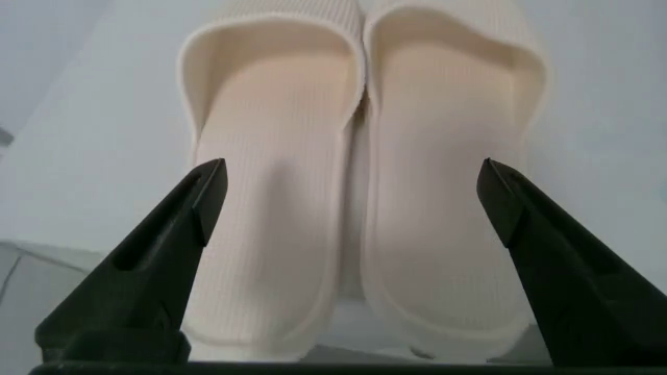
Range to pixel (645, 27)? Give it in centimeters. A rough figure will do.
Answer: 23 centimeters.
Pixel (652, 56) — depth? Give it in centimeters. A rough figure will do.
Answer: 22 centimeters.
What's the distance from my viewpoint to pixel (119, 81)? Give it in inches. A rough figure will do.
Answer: 8 inches.
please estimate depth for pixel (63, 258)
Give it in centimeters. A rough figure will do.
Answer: 16 centimeters.
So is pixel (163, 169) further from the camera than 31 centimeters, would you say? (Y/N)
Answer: N.
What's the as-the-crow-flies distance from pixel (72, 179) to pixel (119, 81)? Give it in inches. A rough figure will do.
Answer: 3 inches.
